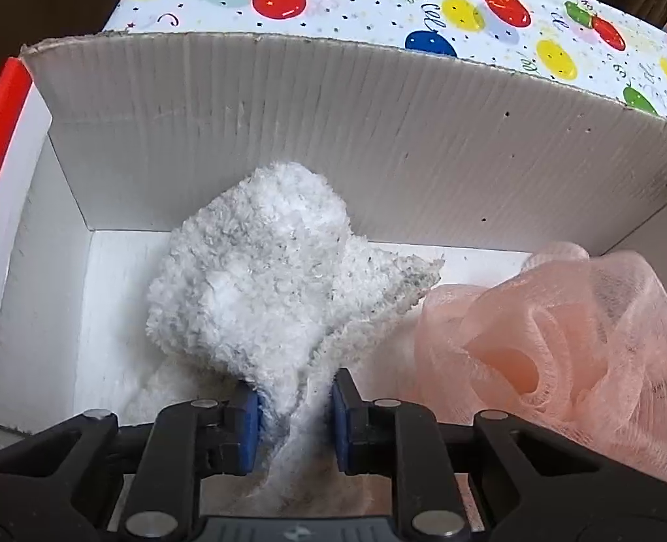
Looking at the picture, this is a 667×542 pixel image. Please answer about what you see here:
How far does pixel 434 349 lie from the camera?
0.482 ft

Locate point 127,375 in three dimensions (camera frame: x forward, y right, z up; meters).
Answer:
(0.182, -0.082, -0.043)

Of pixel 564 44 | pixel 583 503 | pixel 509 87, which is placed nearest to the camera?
pixel 583 503

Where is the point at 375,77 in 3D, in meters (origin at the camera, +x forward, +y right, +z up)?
(0.141, 0.014, 0.059)

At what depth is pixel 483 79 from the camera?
0.143 metres

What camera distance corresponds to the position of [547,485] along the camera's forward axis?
64 mm

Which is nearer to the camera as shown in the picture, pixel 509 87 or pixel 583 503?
pixel 583 503

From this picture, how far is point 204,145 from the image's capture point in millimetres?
160

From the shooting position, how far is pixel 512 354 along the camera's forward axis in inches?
4.89

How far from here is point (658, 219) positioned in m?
0.204

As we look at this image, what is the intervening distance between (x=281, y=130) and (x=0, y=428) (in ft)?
0.411

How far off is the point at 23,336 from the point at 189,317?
5.2 centimetres

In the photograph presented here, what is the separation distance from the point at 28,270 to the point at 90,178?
5.2 cm

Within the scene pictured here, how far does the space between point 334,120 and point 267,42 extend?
3.8 cm

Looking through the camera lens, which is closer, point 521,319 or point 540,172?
point 521,319

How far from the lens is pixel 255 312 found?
13.5 cm

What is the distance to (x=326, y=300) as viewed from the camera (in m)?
0.149

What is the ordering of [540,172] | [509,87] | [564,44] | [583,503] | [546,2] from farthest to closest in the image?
[546,2]
[564,44]
[540,172]
[509,87]
[583,503]

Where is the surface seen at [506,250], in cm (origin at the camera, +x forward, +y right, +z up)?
(23.9, 8.8, 1.0)

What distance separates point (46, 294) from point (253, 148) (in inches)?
3.45

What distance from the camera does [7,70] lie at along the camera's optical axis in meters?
0.106

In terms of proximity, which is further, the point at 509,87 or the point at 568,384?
the point at 509,87

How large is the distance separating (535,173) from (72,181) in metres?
0.182
